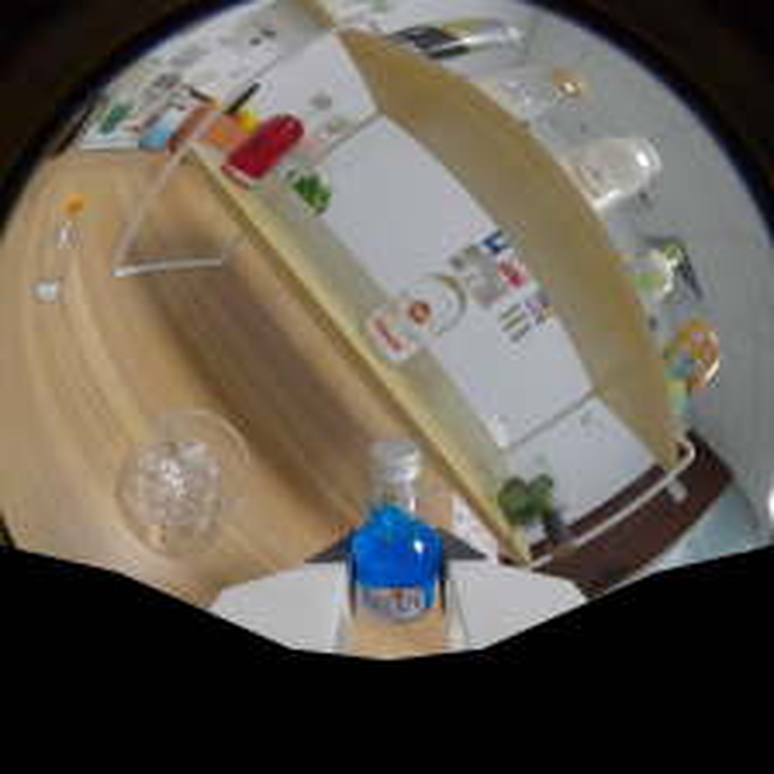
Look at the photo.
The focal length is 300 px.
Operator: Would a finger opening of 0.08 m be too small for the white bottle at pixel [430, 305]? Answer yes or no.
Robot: No
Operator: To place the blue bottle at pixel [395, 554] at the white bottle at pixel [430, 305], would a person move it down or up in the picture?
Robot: Up
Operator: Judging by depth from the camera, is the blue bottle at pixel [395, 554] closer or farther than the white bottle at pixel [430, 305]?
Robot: Closer
